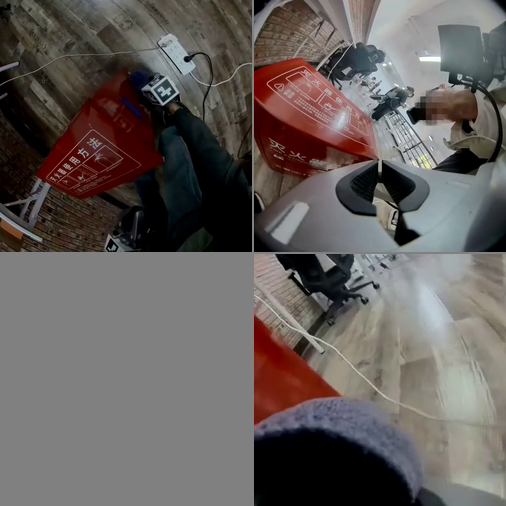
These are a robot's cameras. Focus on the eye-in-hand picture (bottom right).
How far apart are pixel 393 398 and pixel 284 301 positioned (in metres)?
1.582

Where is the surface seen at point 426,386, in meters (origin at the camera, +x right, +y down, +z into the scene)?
(0.115, 0.015, 0.339)

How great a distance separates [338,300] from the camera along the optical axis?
4.291 feet

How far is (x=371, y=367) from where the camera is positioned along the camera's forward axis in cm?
49.2

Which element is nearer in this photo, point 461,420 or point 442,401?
point 461,420

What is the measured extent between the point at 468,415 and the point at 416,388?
13.9cm

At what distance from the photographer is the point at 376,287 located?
52.20 inches

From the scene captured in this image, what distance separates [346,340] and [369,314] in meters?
0.258

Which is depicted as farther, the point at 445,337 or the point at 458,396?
the point at 445,337

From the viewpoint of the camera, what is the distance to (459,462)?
0.204 metres

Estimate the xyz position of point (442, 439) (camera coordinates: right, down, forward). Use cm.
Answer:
(12.4, 11.1, 24.5)

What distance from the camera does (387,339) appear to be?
563mm

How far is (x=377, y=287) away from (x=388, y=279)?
0.211 m

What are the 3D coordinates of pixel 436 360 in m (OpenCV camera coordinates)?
(0.157, -0.057, 0.378)

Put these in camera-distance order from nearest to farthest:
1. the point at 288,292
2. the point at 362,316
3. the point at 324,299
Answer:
the point at 362,316, the point at 288,292, the point at 324,299

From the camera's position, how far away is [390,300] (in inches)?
34.53

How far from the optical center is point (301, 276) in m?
0.891

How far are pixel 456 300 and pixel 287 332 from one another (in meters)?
1.366

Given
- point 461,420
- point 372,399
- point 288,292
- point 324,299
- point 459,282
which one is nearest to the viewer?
point 461,420

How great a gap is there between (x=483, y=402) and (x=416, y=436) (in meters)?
0.155

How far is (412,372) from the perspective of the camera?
0.388 metres

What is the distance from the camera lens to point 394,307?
0.759 meters

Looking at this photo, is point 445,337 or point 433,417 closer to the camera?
point 433,417
